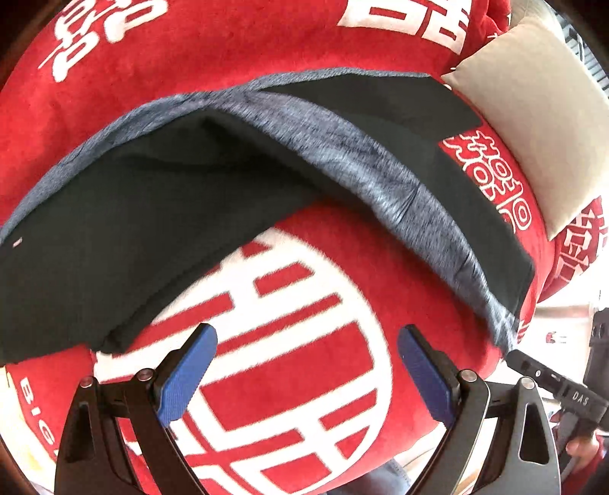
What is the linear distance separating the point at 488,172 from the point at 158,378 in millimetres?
379

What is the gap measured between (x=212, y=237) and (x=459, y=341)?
0.732ft

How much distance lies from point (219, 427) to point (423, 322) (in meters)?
0.174

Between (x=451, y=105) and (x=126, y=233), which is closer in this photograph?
(x=126, y=233)

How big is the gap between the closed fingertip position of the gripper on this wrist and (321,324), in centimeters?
2.8

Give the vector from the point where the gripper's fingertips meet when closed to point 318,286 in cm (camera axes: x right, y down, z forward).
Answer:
(0.9, -1.6, 3.0)

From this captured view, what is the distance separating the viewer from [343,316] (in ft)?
0.522

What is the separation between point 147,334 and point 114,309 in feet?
0.106

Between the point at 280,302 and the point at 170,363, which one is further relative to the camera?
the point at 280,302

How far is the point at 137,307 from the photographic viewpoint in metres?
0.131

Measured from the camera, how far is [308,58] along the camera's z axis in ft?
0.778

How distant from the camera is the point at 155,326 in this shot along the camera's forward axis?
0.441ft

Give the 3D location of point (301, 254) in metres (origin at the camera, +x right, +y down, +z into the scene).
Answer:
(-0.003, -0.004, 0.164)

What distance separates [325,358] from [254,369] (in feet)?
0.158

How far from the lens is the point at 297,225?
0.168 meters

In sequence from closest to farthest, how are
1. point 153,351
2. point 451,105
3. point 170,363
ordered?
1. point 170,363
2. point 153,351
3. point 451,105

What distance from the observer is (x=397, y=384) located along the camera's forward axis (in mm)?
153

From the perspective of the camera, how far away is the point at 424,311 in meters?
0.171

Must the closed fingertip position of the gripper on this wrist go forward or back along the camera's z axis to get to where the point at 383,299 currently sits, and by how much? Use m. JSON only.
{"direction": "forward", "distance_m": 0.037}

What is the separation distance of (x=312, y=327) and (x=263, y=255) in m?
0.059

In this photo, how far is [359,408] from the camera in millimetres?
145

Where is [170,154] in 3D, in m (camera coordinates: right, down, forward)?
(-0.110, -0.086, 0.154)

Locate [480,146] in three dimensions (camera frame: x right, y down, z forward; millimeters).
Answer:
(255, -163, 241)

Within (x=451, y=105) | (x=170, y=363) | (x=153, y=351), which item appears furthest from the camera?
(x=451, y=105)

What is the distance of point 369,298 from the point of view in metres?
0.165

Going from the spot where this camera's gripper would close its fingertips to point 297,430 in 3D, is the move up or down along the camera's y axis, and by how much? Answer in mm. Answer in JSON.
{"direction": "down", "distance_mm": 87}
